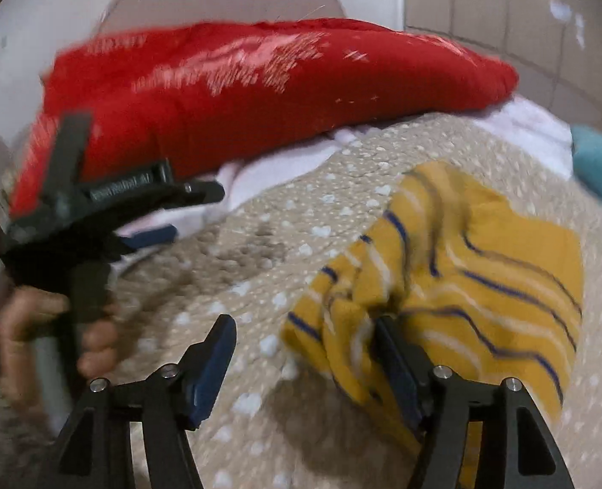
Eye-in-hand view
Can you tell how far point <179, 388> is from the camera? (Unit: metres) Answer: Looks like 0.066 m.
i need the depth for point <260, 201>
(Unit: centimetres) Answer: Looks like 30.2 cm.
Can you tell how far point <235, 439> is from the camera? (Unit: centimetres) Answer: I'd estimate 13.6 cm.
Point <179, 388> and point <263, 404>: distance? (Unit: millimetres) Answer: I get 112 mm.
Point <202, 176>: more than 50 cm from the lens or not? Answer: No.
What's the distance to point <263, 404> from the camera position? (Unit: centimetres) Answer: Somewhere near 15.6 cm.
